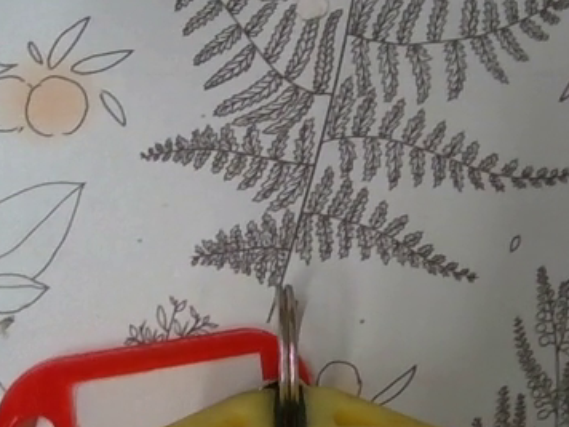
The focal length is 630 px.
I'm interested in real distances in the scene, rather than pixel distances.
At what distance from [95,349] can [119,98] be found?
0.137 feet

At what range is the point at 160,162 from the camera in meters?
0.10

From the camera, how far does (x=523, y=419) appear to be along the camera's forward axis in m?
0.11

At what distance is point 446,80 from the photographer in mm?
114

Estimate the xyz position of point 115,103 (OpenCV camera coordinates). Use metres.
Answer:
(-0.029, -0.019, 0.105)

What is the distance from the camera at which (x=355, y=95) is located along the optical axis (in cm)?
11.1

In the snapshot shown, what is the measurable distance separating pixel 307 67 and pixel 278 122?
0.01 m

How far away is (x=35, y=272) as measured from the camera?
0.331 feet

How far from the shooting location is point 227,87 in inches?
4.26

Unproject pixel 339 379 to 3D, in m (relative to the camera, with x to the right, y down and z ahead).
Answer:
(0.009, 0.028, 0.106)

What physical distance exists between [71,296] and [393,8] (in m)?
0.08

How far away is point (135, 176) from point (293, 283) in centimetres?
3.2

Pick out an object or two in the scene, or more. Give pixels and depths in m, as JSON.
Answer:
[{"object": "table", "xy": [533, 279], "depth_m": 0.113}, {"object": "keys", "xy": [149, 384], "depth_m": 0.102}]

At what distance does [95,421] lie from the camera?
10.0cm

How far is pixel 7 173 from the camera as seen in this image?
0.333 feet
